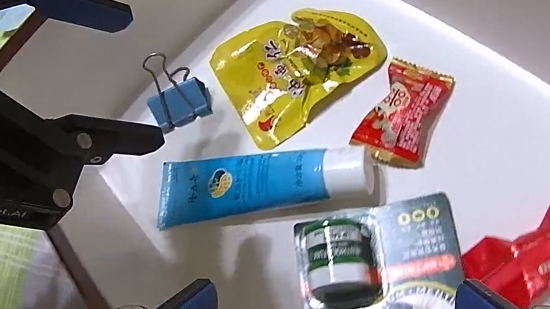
Prompt: Suppose the yellow snack pouch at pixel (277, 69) gets carried past the blue binder clip to its far side. Would it go right or left across the image? Format: JSON
Response: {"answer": "left"}

Prompt: Someone behind the camera has a finger on the yellow snack pouch. Should I tell them to slide it left or right to reach the blue binder clip? Format: JSON
Response: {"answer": "left"}

